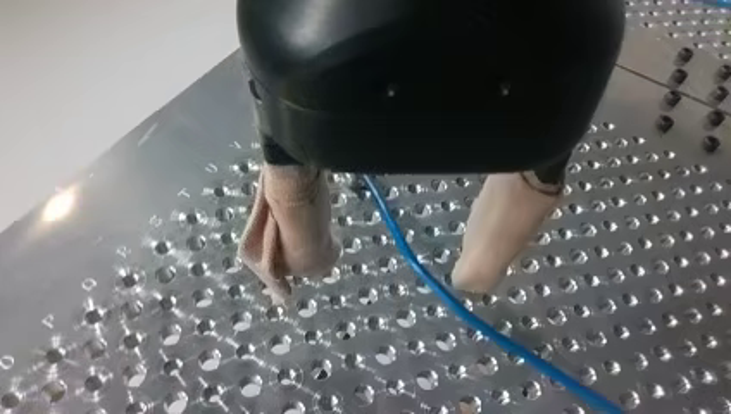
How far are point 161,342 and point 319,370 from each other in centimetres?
6.5

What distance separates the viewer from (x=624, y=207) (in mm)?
295

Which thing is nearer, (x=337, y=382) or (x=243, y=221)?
(x=337, y=382)

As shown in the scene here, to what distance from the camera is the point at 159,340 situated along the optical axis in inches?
8.36

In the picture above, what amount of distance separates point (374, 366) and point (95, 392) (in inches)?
4.22

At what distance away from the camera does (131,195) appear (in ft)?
0.824

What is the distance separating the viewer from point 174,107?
0.947ft

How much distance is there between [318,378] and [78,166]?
0.519 ft

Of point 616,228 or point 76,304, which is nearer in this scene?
point 76,304

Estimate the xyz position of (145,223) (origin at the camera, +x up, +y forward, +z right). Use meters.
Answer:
(0.000, 0.243, -0.104)

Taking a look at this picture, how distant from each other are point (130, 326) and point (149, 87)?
0.149 meters

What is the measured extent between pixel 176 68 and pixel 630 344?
28.6cm

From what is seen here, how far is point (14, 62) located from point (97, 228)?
13.4cm

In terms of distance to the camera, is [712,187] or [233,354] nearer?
[233,354]

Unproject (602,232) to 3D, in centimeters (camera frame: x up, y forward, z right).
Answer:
(-0.5, 28.2, 12.4)

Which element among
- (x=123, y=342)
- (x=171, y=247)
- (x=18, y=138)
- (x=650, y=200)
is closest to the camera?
(x=123, y=342)

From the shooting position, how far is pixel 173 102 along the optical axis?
291mm

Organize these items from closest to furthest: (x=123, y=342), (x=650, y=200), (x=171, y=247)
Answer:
(x=123, y=342) < (x=171, y=247) < (x=650, y=200)

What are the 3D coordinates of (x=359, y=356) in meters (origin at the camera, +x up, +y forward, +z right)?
(-0.056, 0.221, -0.005)

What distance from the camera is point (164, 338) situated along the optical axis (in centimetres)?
21.3

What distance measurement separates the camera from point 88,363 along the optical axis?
203 millimetres

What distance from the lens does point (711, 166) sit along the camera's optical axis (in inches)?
12.83

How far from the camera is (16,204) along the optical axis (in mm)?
240
